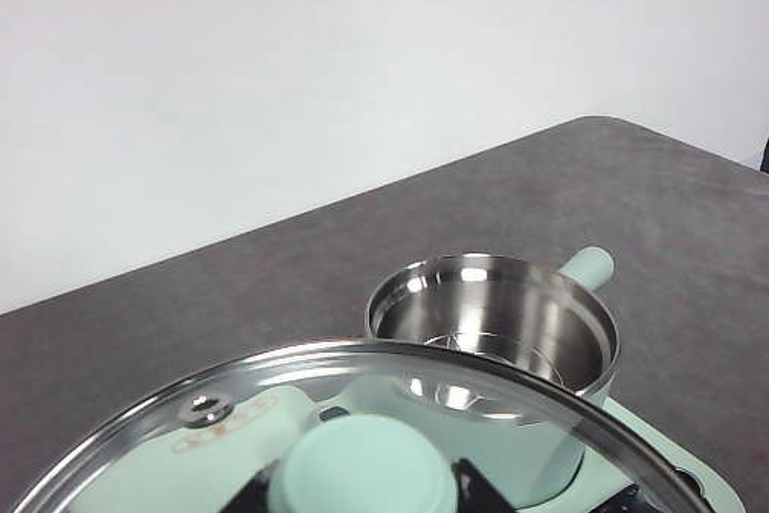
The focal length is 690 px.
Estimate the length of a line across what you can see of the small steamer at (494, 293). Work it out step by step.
Real size: about 14.0 cm
Opposite edges: (404, 268), (617, 329)
Apparent size = sqrt((617 - 404)^2 + (329 - 268)^2) = 222 px
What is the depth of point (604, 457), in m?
0.165
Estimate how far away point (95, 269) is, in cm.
71.8
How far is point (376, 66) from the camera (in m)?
0.800
